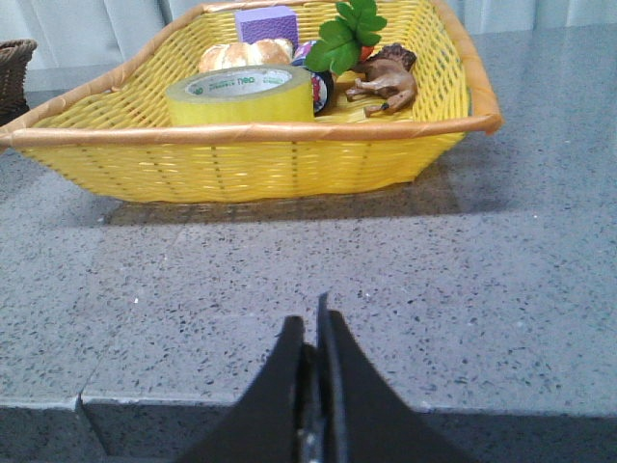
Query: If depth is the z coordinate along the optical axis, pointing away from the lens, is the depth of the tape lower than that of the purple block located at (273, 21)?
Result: Yes
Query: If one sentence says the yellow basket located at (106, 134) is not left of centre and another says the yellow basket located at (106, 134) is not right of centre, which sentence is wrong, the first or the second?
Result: The first
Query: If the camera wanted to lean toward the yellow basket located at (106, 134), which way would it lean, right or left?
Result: Left
